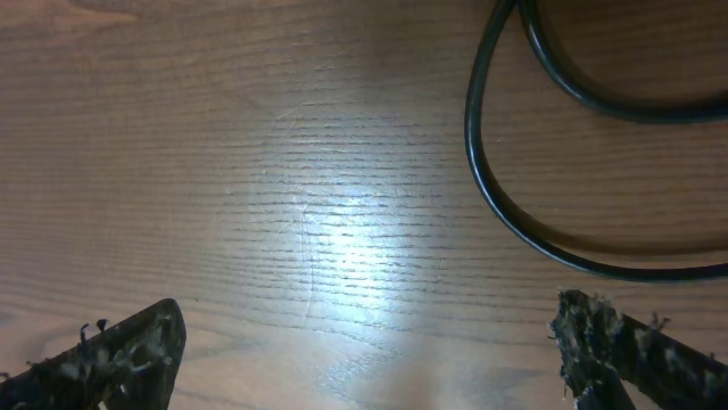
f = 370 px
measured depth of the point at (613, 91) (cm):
14
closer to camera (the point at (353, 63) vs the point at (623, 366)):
point at (623, 366)
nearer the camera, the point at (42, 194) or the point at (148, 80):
point at (148, 80)
